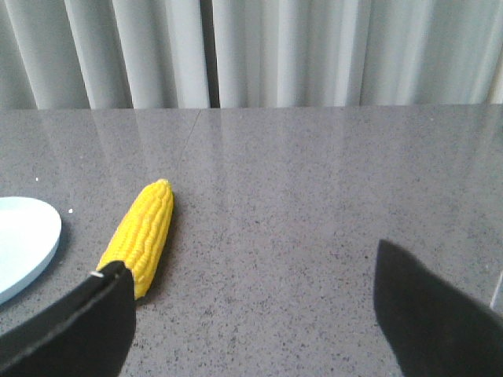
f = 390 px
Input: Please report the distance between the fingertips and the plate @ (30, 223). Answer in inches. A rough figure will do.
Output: 16 inches.
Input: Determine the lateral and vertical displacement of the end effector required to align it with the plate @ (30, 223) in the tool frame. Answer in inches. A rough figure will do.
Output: Left: 10 inches, down: 5 inches.
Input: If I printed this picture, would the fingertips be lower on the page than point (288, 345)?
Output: No.
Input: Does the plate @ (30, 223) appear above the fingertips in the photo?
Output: Yes.
